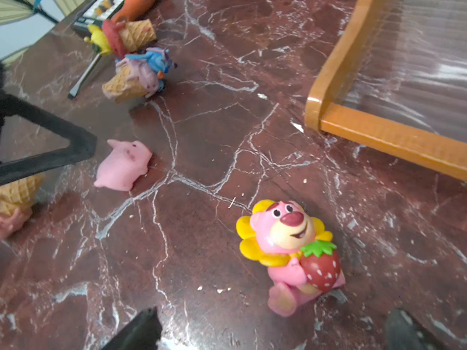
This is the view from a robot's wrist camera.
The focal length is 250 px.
Prompt: To reach the strawberry-topped toy, which way would the piglet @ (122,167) need to slide across the image, right or left?
Response: Right.

Prompt: To reach the strawberry-topped toy, which vertical direction in the picture must the piglet travel?
Response: Down.

Prompt: The strawberry-topped toy stays put while the piglet is moved to it. Is that move closer to the camera or farther from the camera?
Response: Closer.

